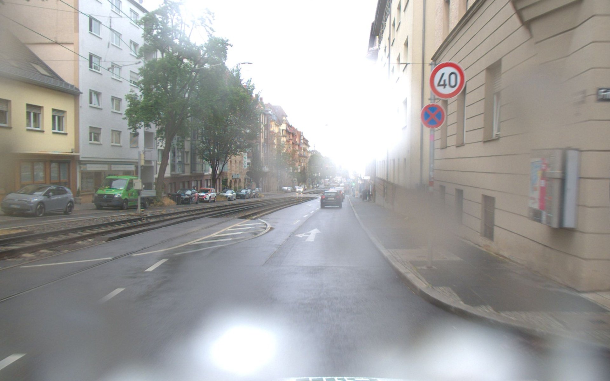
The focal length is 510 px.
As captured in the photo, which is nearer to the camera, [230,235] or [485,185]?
[485,185]

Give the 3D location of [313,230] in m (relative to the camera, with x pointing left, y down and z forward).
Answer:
(-0.10, 1.41, 17.45)

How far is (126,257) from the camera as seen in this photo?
10.6 meters

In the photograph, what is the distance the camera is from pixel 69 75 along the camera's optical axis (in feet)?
123

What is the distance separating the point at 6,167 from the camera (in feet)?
98.4

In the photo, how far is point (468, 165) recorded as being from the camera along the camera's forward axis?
1342 centimetres

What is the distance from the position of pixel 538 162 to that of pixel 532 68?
2.16m

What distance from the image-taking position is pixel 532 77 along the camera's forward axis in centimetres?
891

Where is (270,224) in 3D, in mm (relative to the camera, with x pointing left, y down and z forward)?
(1587, 1415, 20378)

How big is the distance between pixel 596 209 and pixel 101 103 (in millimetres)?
40326

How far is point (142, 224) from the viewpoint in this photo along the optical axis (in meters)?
20.4

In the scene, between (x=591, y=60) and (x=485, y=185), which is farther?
(x=485, y=185)

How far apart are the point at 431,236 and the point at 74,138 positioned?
31754 millimetres

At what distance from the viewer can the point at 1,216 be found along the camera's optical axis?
80.4 feet

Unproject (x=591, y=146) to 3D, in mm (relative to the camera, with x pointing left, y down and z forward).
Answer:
(-3653, -505, 6651)

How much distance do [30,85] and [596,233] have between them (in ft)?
111

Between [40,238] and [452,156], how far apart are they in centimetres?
1262

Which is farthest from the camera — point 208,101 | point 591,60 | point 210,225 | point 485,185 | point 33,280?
point 208,101

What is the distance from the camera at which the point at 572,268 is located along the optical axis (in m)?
7.13

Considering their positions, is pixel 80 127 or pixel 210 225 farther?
pixel 80 127

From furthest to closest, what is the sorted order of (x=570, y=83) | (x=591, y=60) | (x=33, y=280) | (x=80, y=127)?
(x=80, y=127) → (x=33, y=280) → (x=570, y=83) → (x=591, y=60)

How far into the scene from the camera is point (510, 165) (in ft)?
32.9

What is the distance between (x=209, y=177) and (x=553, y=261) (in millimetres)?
68892
